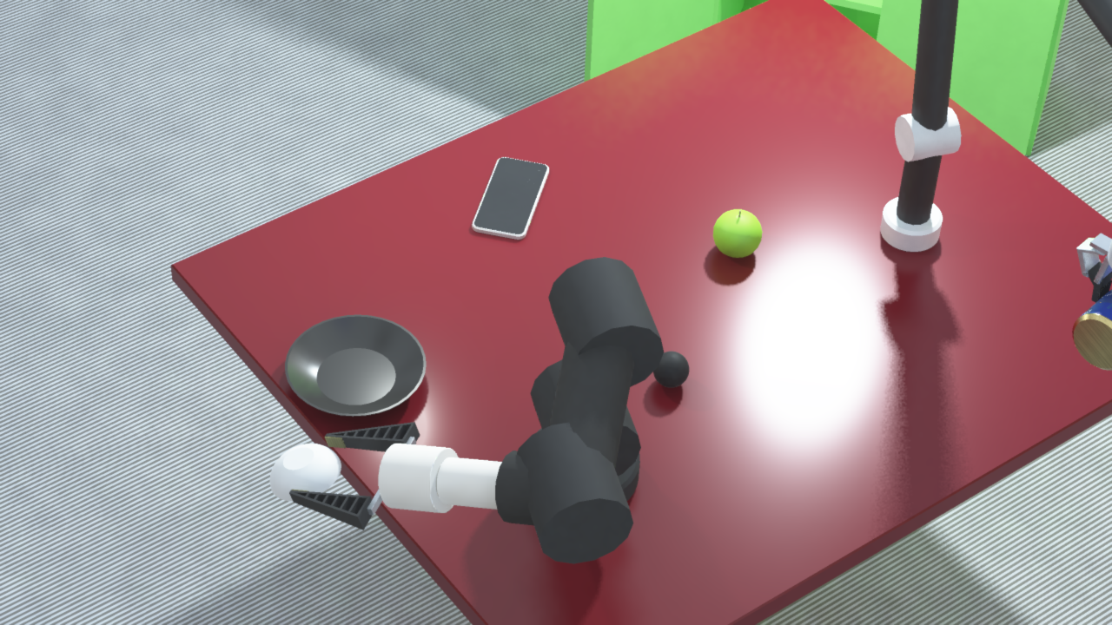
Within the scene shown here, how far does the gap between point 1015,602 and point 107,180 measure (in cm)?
164.0

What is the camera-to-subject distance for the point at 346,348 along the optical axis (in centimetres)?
280.4

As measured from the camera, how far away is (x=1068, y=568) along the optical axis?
340.6cm

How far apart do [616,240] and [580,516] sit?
672 millimetres

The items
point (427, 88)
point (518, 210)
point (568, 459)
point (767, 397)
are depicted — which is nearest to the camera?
point (568, 459)

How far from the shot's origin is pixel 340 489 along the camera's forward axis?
11.390 feet

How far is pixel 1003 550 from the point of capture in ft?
11.239

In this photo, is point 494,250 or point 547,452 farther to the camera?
point 494,250

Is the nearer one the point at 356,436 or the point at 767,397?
the point at 356,436

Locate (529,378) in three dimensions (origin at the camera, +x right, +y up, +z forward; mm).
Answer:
(-31, -78, 2784)

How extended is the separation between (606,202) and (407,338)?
1.193ft

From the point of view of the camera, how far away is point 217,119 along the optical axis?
4058 millimetres

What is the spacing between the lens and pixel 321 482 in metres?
2.531

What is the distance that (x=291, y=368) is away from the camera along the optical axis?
9.038ft

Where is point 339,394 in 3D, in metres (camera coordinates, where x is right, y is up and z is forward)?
(-0.252, -0.095, 2.751)

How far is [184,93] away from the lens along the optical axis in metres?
4.105

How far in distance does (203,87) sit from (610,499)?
1.977m
